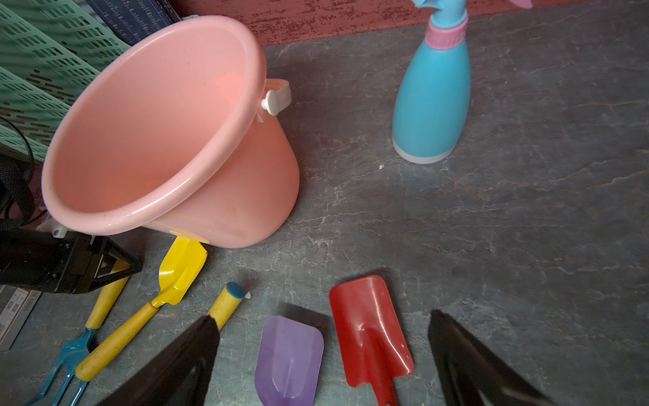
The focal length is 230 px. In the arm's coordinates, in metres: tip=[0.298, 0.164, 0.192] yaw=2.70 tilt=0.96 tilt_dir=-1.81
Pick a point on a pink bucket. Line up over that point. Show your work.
Pink bucket: at (170, 154)
Where the gripper would land: (366, 326)
Offset right in the picture ≈ -0.225 m
Offset up in the picture ≈ 0.182 m
Picture right, in the arm's axes = (cos(yaw), sin(yaw)) = (cos(2.70), sin(2.70)) = (-0.904, 0.427)
Picture up, in the arm's axes = (-sin(yaw), cos(yaw)) = (-0.427, -0.904)
Move = offset right * picture right + offset up * picture up = -0.225 * (-0.904, 0.427) + 0.182 * (-0.427, -0.904) = (0.126, -0.261) m
Target = tip + move = (0.298, 0.164) + (0.126, -0.261) = (0.424, -0.097) m
Distance to move = sqrt(0.126^2 + (-0.261)^2) = 0.290 m
Lined up before the move (within 0.02 m)? 0.290 >= 0.02, so no
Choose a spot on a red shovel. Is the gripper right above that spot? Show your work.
Red shovel: at (377, 360)
Where the gripper would land: (366, 326)
Offset right in the picture ≈ 0.009 m
Offset up in the picture ≈ -0.029 m
Picture right, in the arm's axes = (cos(yaw), sin(yaw)) = (cos(2.70), sin(2.70)) = (-0.904, 0.427)
Picture up, in the arm's axes = (-sin(yaw), cos(yaw)) = (-0.427, -0.904)
Move = offset right * picture right + offset up * picture up = 0.009 * (-0.904, 0.427) + (-0.029) * (-0.427, -0.904) = (0.004, 0.030) m
Target = tip + move = (0.298, 0.164) + (0.004, 0.030) = (0.302, 0.194) m
Distance to move = sqrt(0.004^2 + 0.030^2) = 0.030 m
Lined up (within 0.02 m)? 0.030 >= 0.02, so no
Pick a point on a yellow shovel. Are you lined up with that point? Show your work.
Yellow shovel: at (183, 261)
Where the gripper would land: (366, 326)
Offset right in the picture ≈ -0.257 m
Offset up in the picture ≈ 0.075 m
Picture right, in the arm's axes = (cos(yaw), sin(yaw)) = (cos(2.70), sin(2.70)) = (-0.904, 0.427)
Picture up, in the arm's axes = (-sin(yaw), cos(yaw)) = (-0.427, -0.904)
Move = offset right * picture right + offset up * picture up = -0.257 * (-0.904, 0.427) + 0.075 * (-0.427, -0.904) = (0.200, -0.178) m
Target = tip + move = (0.298, 0.164) + (0.200, -0.178) = (0.498, -0.014) m
Distance to move = sqrt(0.200^2 + (-0.178)^2) = 0.268 m
Lined up (within 0.02 m)? 0.268 >= 0.02, so no
